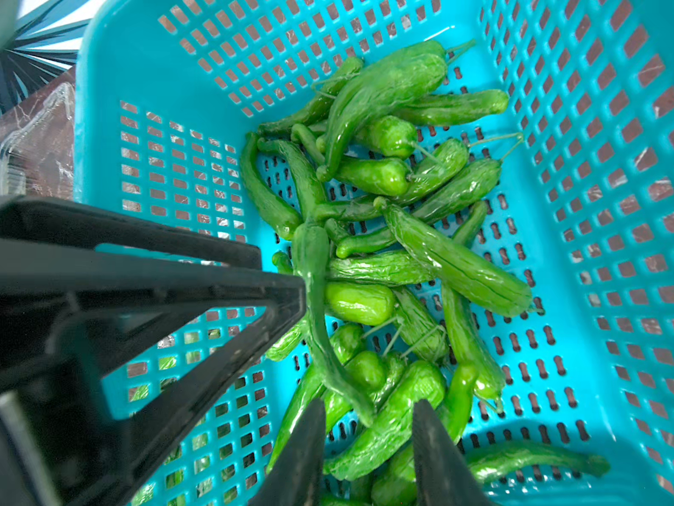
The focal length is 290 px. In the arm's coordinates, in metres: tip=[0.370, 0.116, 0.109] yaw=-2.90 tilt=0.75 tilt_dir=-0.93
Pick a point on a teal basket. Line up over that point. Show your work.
Teal basket: at (632, 220)
Going straight down, the gripper lands at: (407, 379)
Error right in the picture ≈ 0.098 m
Error up in the picture ≈ 0.066 m
Picture right, in the arm's axes = (cos(yaw), sin(yaw)) = (cos(-2.90), sin(-2.90)) = (-0.971, -0.239)
Picture up, in the arm's axes = (-sin(yaw), cos(yaw)) = (0.239, -0.971)
Move = error right × picture right + error up × picture up = 0.098 × (-0.971, -0.239) + 0.066 × (0.239, -0.971) = (-0.079, -0.088) m
Goal = tip + move = (0.370, 0.116) + (-0.079, -0.088) = (0.291, 0.028) m
Distance to move = √((-0.079)² + (-0.088)²) = 0.118 m
Lined up already (within 0.02 m)? 0.118 ≥ 0.02, so no
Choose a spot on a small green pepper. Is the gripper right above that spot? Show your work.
Small green pepper: at (312, 113)
Going straight down, the gripper lands at: (407, 379)
Error right in the picture ≈ -0.072 m
Error up in the picture ≈ 0.172 m
Picture right, in the arm's axes = (cos(yaw), sin(yaw)) = (cos(-2.90), sin(-2.90)) = (-0.971, -0.239)
Picture up, in the arm's axes = (-sin(yaw), cos(yaw)) = (0.239, -0.971)
Move = error right × picture right + error up × picture up = -0.072 × (-0.971, -0.239) + 0.172 × (0.239, -0.971) = (0.111, -0.150) m
Goal = tip + move = (0.370, 0.116) + (0.111, -0.150) = (0.481, -0.034) m
Distance to move = √(0.111² + (-0.150)²) = 0.187 m
Lined up (within 0.02 m)? 0.187 ≥ 0.02, so no
